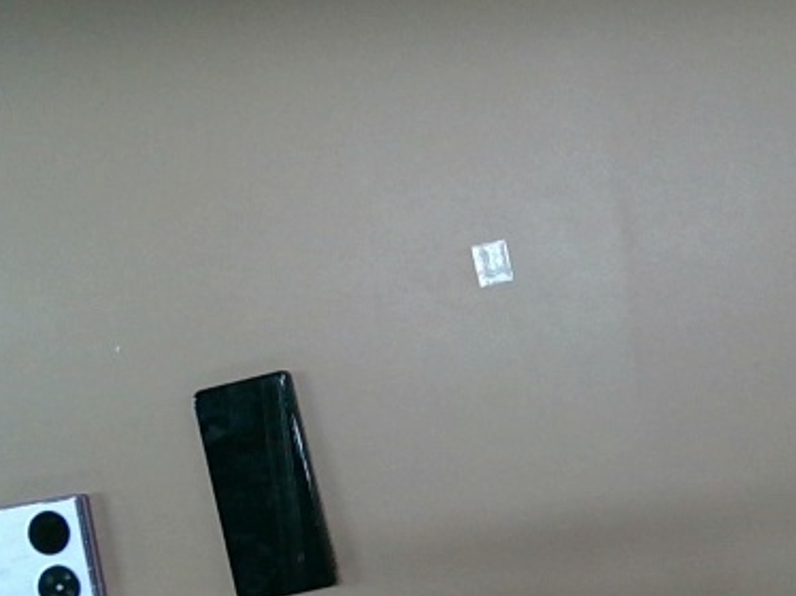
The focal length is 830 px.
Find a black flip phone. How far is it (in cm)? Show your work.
Location: (267, 494)
Opposite edges: (241, 382), (289, 594)
Apparent size = sqrt((289 - 241)^2 + (594 - 382)^2) = 217 px
Physical size ≈ 15.5 cm
Depth = focal length * physical size / apparent size = 830 * 15.5 / 217 = 59.3 cm
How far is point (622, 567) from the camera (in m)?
0.58
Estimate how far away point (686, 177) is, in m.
0.57
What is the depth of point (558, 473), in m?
0.58
